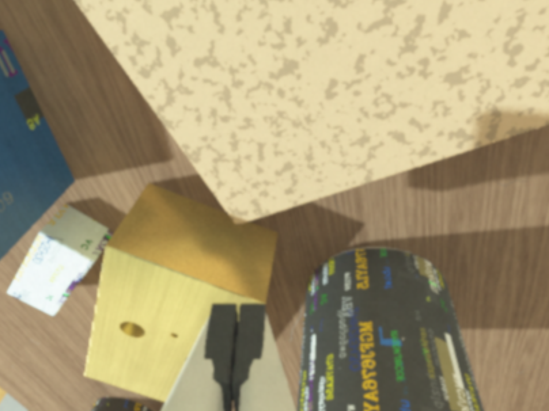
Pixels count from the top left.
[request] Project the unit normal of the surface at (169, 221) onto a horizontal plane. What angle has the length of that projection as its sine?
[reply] 90 deg.
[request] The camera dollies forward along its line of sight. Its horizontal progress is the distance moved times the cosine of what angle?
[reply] 51 deg.
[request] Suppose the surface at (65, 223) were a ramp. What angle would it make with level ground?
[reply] 90 deg.
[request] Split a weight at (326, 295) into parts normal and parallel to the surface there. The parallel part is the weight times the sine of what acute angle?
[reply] 90 deg.
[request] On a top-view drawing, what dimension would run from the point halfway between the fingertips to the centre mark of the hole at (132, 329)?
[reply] 0.083m.
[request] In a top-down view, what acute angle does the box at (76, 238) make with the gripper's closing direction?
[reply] 52 deg.
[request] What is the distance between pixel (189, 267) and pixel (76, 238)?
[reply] 0.076m.
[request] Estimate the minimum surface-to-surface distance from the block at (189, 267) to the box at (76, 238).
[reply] 0.012m.
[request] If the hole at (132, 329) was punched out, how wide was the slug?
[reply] 0.013m.
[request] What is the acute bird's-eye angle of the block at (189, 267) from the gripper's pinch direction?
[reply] 69 deg.
